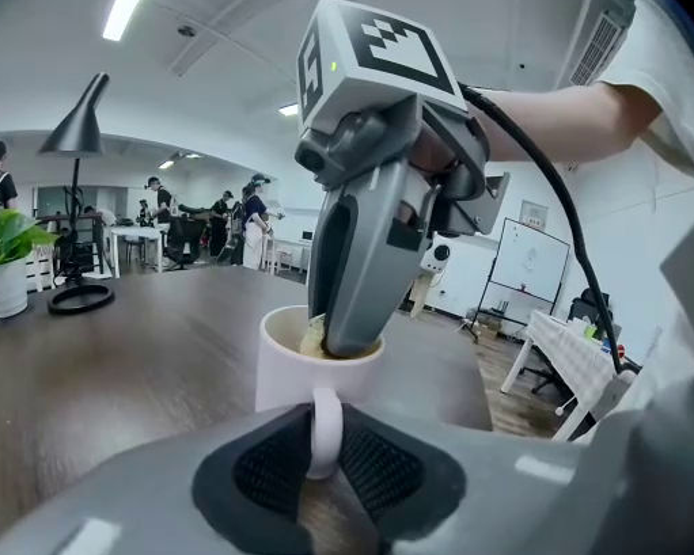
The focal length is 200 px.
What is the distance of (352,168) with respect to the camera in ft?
0.354

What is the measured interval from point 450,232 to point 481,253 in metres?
3.658

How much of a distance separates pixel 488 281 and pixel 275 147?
15.195ft

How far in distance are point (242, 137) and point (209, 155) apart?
76.4cm

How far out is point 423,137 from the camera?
84 mm

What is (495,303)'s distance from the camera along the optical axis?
2973 mm

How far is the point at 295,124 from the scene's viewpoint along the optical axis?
12.209 ft

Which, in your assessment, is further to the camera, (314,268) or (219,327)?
(219,327)

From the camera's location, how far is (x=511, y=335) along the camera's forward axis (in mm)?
2903

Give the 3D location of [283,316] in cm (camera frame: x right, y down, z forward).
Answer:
(-4.5, 2.7, 13.8)

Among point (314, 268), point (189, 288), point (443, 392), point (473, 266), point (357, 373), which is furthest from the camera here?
point (473, 266)

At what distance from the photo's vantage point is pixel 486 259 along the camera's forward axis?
10.083ft

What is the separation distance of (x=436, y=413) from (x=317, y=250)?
8.11 inches

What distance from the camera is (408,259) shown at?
91 mm

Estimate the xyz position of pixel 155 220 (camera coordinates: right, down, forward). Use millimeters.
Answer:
(-3008, -1033, 2465)

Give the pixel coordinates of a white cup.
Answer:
[298, 357]

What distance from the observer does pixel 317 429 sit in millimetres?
84

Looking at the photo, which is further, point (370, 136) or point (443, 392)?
point (443, 392)
